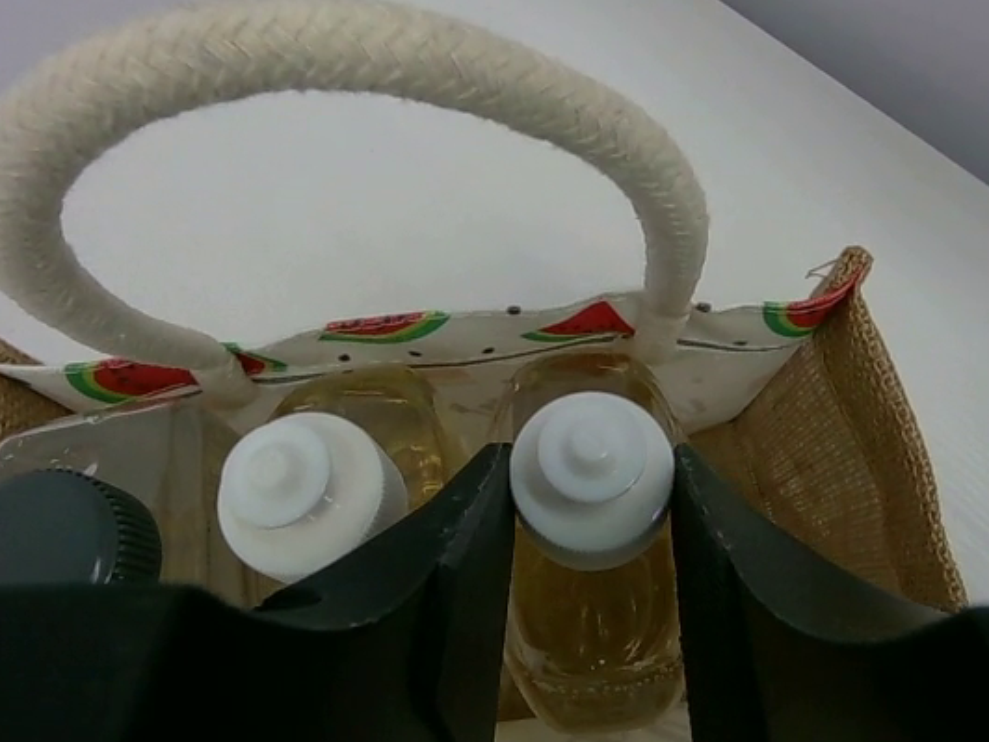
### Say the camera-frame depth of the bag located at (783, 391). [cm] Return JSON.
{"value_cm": 23.1}

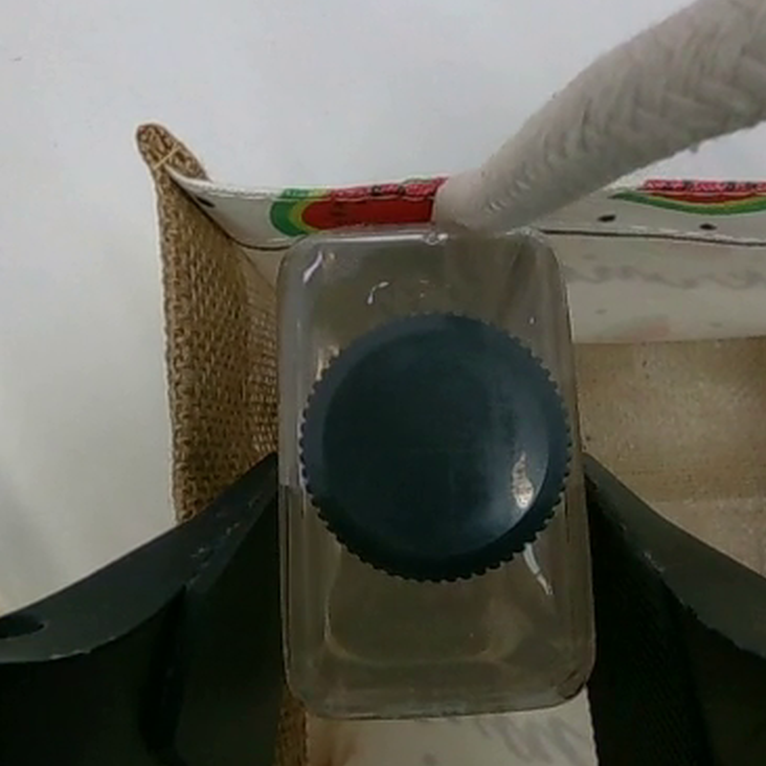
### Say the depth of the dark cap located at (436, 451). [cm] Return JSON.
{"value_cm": 10.7}

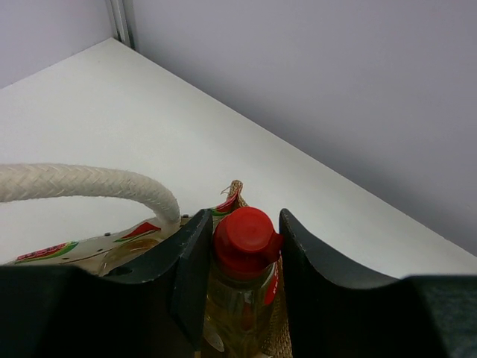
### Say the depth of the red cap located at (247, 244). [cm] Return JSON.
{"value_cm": 12.0}

